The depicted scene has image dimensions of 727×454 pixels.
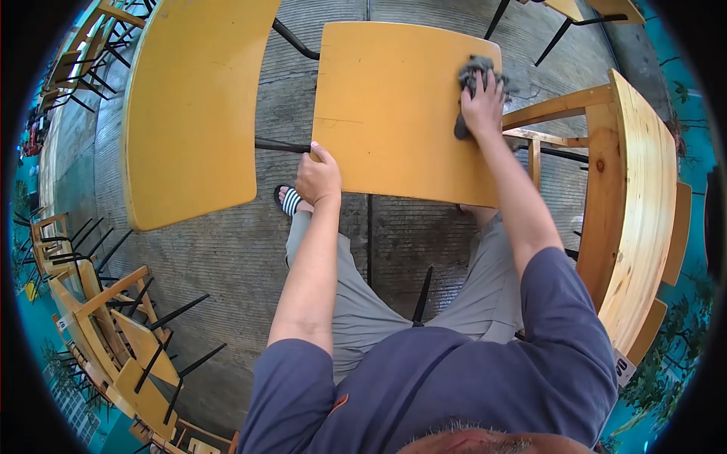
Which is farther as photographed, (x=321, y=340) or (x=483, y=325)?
(x=483, y=325)

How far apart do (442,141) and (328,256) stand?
334 millimetres

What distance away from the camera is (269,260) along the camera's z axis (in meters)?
0.965

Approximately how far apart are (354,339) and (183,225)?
3.436 feet

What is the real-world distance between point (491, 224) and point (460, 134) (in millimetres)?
253

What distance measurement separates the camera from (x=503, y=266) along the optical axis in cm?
43.6

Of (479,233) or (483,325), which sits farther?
(479,233)

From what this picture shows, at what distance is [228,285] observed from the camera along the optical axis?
3.315ft

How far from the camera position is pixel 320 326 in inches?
11.71

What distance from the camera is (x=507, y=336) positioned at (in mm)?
397

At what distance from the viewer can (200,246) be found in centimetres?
95.8

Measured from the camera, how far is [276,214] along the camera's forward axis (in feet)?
2.998

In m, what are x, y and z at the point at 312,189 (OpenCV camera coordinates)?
(-0.107, -0.070, 0.430)

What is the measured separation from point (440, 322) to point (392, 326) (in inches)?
4.02

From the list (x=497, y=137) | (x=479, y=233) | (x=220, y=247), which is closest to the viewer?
(x=497, y=137)

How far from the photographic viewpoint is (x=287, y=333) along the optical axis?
0.260 meters

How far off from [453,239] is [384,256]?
1.015 feet

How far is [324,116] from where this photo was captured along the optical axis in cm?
44.3

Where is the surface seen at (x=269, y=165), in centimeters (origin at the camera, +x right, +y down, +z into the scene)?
(-39.7, -24.5, 85.6)

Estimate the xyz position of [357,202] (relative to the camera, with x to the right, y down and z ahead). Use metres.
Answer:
(-0.045, -0.092, 0.908)

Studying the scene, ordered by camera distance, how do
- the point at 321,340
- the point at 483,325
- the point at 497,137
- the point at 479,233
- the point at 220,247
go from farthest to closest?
the point at 220,247, the point at 479,233, the point at 483,325, the point at 497,137, the point at 321,340

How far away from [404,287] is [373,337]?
0.605 meters

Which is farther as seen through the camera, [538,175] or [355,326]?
[538,175]
